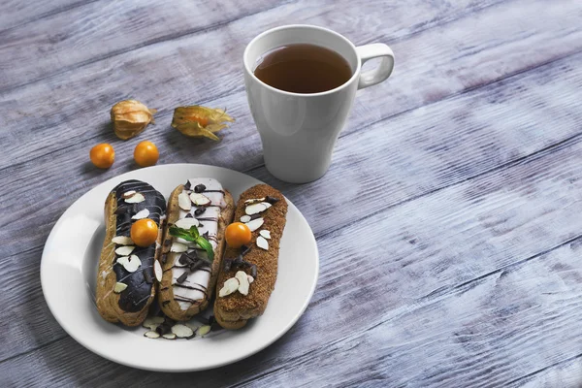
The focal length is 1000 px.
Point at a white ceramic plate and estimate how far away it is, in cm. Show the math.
Location: (132, 342)
Endpoints: (41, 274), (314, 288)
Size in the image = sqrt((314 - 41)^2 + (288 - 274)^2) = 273 px
Physical size ≈ 18.8 cm
Depth = focal length * physical size / size in the image = 1000 * 18.8 / 273 = 68.9 cm
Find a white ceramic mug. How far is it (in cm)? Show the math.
Location: (307, 114)
Endpoints: (274, 175), (337, 33)
Size in the image = sqrt((337 - 274)^2 + (175 - 33)^2) = 155 px
Physical size ≈ 11.7 cm
Depth = focal length * physical size / size in the image = 1000 * 11.7 / 155 = 75.5 cm
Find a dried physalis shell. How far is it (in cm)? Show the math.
Location: (200, 121)
Endpoints: (172, 119), (233, 121)
Size in the image = sqrt((233 - 172)^2 + (121 - 119)^2) = 61 px
Physical size ≈ 5.1 cm
Depth = focal length * physical size / size in the image = 1000 * 5.1 / 61 = 83.6 cm
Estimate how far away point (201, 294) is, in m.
0.67
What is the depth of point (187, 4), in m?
0.97
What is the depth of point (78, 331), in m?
0.66
